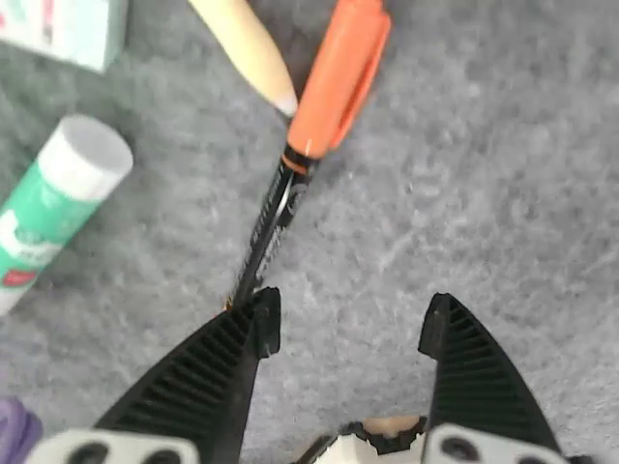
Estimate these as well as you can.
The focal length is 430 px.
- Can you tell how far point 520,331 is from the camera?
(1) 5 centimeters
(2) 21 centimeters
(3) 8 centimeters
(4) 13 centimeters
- 2
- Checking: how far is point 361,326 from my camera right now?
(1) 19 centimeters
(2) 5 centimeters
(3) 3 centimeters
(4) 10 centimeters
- 1
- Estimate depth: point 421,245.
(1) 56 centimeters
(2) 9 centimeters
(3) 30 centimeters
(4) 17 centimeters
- 4
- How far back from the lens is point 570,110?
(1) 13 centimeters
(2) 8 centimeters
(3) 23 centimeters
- 1
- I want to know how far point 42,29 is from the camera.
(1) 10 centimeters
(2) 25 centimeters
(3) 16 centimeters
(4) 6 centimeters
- 1
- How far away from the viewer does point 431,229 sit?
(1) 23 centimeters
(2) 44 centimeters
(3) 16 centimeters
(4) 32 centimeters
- 3
